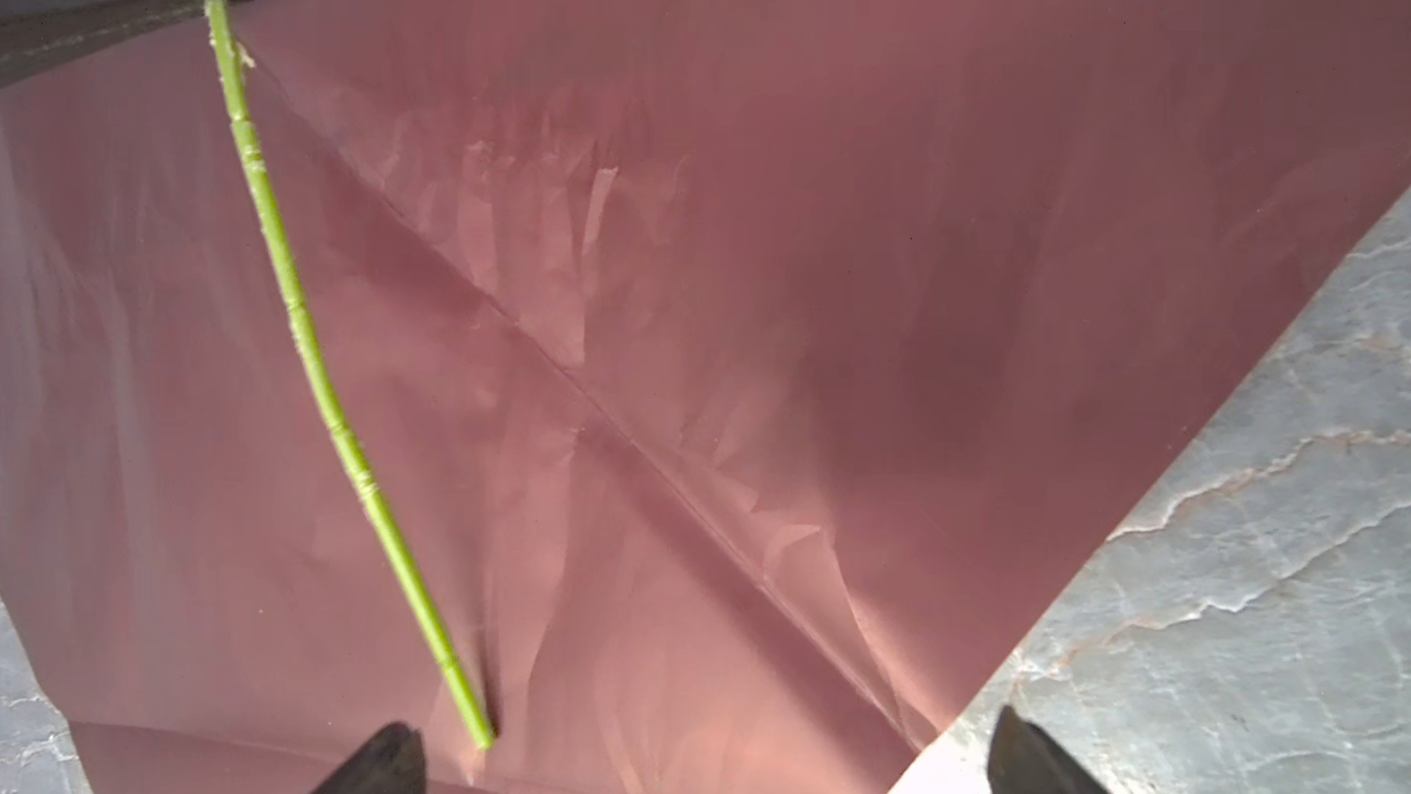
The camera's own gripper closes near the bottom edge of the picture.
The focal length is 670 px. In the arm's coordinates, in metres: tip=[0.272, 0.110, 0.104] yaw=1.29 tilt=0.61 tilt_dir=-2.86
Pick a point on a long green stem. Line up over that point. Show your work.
Long green stem: pixel (351, 454)
Spot straight below the gripper: (815, 595)
Error right in the picture ≈ -0.159 m
Error up in the picture ≈ 0.033 m
Picture right, in the arm's axes = (cos(yaw), sin(yaw)) = (cos(1.29), sin(1.29)) = (0.277, 0.961)
Picture up, in the arm's axes = (-sin(yaw), cos(yaw)) = (-0.961, 0.277)
Move = error right * picture right + error up * picture up = -0.159 * (0.277, 0.961) + 0.033 * (-0.961, 0.277) = (-0.076, -0.144) m
Target = tip + move = (0.272, 0.110) + (-0.076, -0.144) = (0.196, -0.034) m
Distance to move = sqrt((-0.076)^2 + (-0.144)^2) = 0.163 m
Lined up before the move (within 0.02 m)? 0.163 >= 0.02, so no
